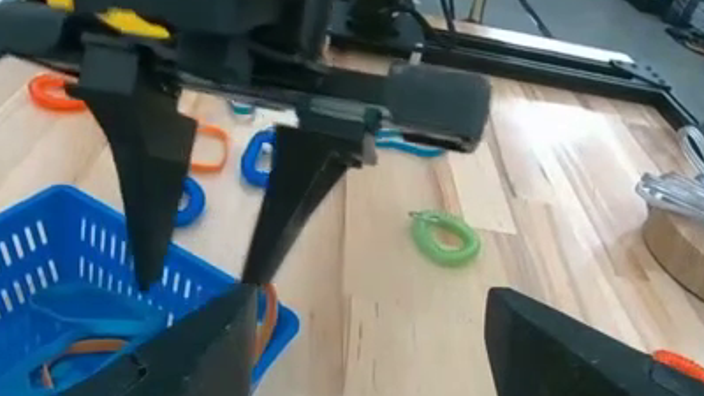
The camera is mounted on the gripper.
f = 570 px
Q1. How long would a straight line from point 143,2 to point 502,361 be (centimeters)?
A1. 12.2 cm.

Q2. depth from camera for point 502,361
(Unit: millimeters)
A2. 98 mm.

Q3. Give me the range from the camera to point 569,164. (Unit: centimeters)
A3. 55.2 cm.

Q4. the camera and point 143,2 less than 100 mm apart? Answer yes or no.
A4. No.

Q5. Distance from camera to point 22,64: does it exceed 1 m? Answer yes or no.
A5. No.

